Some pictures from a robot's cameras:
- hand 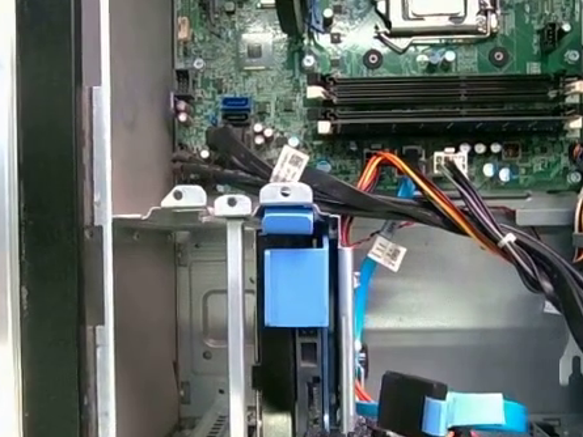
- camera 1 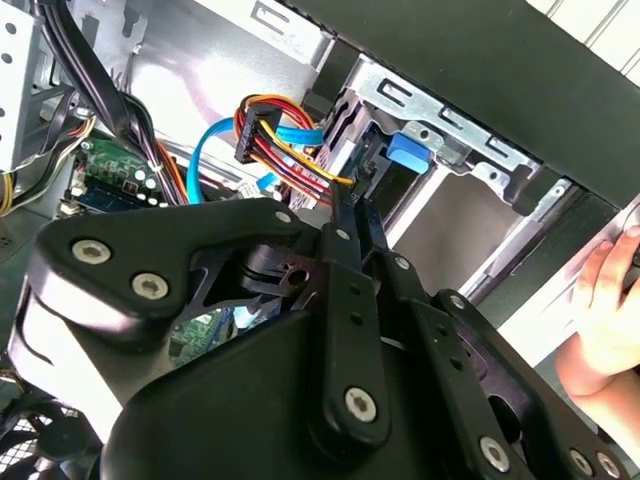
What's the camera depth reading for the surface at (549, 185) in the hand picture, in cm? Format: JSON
{"result_cm": 30.5}

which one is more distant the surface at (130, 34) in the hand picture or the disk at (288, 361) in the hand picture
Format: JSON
{"result": "surface at (130, 34) in the hand picture"}

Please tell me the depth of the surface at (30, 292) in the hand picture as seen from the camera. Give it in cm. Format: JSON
{"result_cm": 15.9}

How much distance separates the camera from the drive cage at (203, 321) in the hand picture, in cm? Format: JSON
{"result_cm": 32.5}

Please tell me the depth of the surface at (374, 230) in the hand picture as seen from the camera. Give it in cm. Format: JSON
{"result_cm": 27.6}

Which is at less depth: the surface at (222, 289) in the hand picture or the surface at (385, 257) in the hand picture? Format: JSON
{"result": "surface at (385, 257) in the hand picture"}

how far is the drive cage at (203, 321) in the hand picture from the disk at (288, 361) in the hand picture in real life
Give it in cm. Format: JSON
{"result_cm": 16.1}

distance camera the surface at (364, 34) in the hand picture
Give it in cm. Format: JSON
{"result_cm": 31.5}

